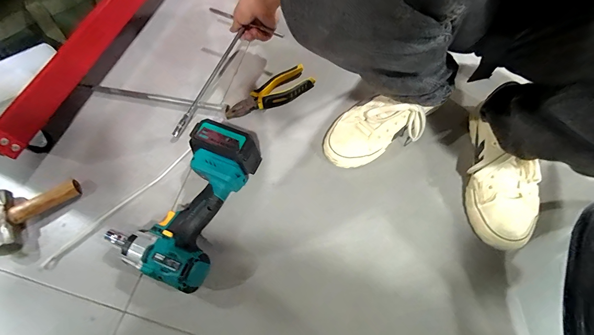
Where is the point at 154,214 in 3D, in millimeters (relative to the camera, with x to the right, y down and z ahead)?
(-239, 79, 489)

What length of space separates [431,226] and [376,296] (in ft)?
0.458

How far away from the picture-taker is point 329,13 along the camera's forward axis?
0.615 ft

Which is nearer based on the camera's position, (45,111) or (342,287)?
(342,287)

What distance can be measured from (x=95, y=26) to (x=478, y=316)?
31.30 inches

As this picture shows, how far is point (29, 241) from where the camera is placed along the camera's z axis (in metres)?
0.467

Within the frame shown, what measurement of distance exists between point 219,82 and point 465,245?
1.775 feet

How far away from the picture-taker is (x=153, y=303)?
1.411ft

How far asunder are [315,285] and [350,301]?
0.055 metres

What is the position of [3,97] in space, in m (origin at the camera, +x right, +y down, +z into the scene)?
(-0.502, -0.120, 0.499)

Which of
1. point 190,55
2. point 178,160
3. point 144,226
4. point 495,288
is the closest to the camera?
point 495,288

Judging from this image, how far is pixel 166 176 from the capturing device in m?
0.519

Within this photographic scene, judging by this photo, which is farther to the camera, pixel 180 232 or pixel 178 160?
pixel 178 160

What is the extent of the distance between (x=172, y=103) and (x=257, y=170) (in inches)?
9.30

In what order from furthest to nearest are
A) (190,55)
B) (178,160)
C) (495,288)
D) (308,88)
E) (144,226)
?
1. (190,55)
2. (308,88)
3. (178,160)
4. (144,226)
5. (495,288)

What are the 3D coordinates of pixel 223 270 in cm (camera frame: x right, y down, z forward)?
(-11.3, 15.9, 44.9)

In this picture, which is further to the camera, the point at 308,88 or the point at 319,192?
the point at 308,88

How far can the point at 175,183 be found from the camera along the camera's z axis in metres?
0.515

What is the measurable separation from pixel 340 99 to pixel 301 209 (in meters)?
0.231

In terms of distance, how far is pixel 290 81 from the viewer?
604 millimetres

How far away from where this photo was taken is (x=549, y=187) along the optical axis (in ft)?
1.554

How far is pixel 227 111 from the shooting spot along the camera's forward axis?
1.839 ft

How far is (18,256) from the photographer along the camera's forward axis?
0.455 m
